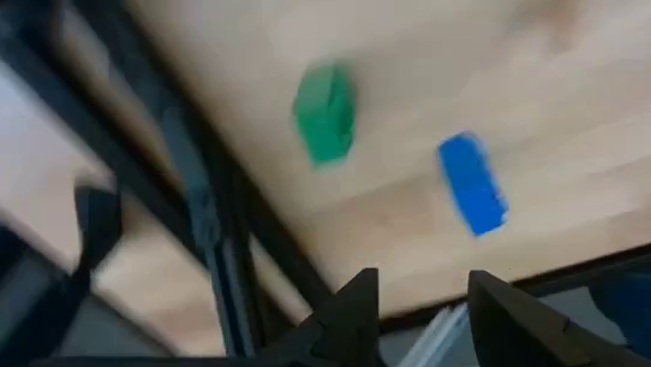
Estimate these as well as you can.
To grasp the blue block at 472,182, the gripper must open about 2.5 cm.
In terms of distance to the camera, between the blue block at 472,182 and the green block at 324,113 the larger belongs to the blue block.
